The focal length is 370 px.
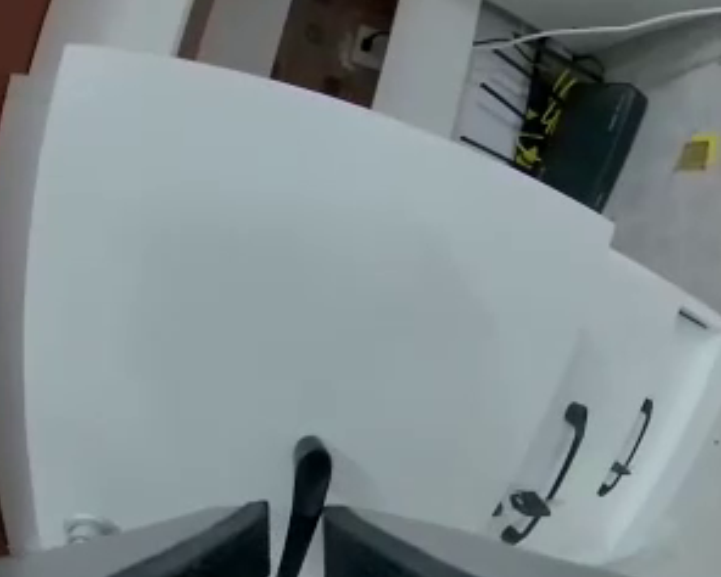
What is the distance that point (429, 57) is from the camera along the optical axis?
63.4cm

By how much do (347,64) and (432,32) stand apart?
6.73 inches

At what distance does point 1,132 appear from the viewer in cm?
12.7

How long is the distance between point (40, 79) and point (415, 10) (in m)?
0.67

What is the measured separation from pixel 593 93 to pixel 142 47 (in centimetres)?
87.4

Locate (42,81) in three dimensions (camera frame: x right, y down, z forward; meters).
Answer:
(-0.151, -0.109, 0.131)

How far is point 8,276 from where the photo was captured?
0.14m

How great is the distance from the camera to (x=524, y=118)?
808 millimetres

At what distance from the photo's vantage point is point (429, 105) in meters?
0.65

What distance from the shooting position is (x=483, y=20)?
0.68 metres

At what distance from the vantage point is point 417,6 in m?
0.60

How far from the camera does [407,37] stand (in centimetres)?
61.4

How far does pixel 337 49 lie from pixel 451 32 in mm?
218

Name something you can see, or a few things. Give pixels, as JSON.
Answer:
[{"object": "thin black drawer handle", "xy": [310, 478]}]

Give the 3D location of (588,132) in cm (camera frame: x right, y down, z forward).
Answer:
(48.2, -32.9, 71.6)
